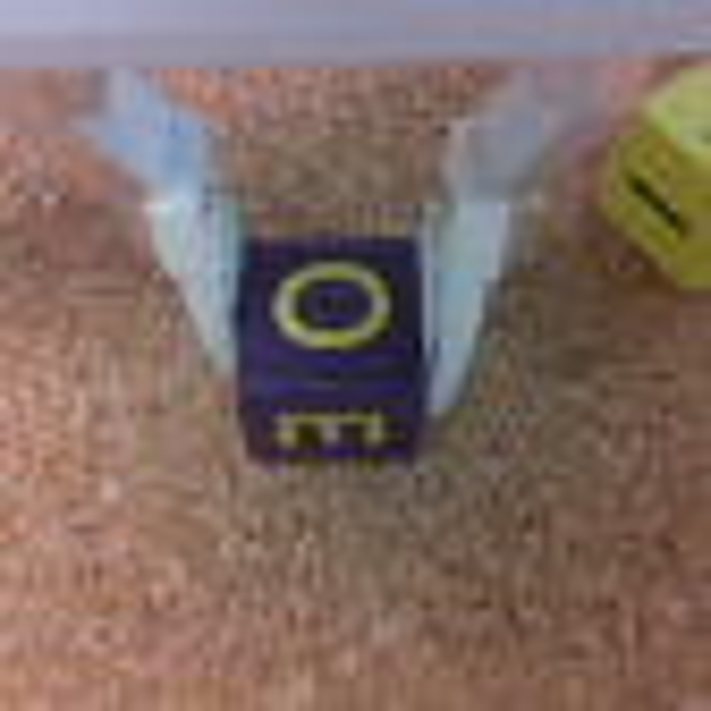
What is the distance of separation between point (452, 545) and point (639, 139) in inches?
3.86

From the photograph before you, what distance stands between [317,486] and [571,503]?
2.07 inches

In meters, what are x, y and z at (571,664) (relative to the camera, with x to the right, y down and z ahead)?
(0.039, 0.058, 0.169)

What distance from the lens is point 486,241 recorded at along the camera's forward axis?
15.1 centimetres

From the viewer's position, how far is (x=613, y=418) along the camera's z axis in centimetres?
19.5

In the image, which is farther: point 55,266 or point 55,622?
point 55,266

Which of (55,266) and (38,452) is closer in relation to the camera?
(38,452)

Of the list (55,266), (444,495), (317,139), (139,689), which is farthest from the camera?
(317,139)

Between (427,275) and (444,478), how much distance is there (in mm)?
44

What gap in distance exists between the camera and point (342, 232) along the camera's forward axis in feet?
0.713

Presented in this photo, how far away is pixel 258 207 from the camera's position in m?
0.220

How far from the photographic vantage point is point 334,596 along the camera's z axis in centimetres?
17.4

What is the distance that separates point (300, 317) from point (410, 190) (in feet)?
0.229

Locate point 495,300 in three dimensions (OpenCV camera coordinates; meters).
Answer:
(0.031, -0.013, 0.209)

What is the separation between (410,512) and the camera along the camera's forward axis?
18.3 centimetres

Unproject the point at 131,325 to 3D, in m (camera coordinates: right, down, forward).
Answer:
(-0.053, -0.007, 0.202)

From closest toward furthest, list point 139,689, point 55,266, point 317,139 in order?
1. point 139,689
2. point 55,266
3. point 317,139

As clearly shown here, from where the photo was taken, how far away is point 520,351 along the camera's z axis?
203 mm

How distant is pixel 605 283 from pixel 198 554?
0.112 m

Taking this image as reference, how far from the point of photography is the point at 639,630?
173mm

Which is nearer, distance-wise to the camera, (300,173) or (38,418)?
(38,418)

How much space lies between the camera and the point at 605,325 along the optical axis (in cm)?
20.7

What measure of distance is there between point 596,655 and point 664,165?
10.4 cm
